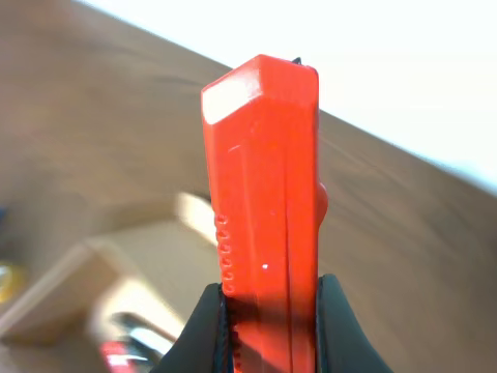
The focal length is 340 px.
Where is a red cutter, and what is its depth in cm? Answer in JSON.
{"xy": [260, 103], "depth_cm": 7.2}
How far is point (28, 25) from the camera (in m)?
0.792
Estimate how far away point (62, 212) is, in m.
0.522
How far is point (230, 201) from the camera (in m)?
0.080
